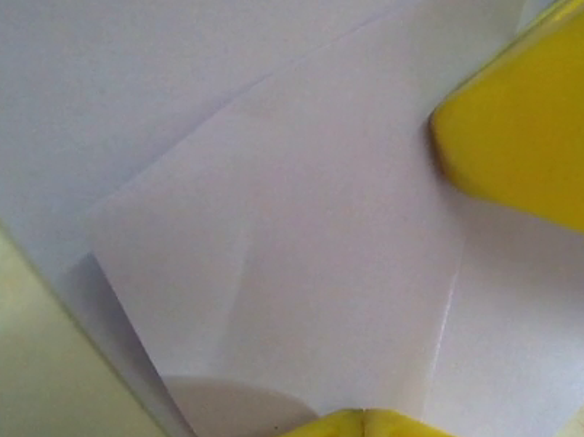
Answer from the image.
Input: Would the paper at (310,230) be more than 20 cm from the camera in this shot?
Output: No
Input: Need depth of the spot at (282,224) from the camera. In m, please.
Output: 0.083 m
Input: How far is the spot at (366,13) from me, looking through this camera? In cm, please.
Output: 8.5 cm
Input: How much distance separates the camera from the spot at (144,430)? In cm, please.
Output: 7.8 cm
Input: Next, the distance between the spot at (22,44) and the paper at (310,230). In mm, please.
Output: 43 mm
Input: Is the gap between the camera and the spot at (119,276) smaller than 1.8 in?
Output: No
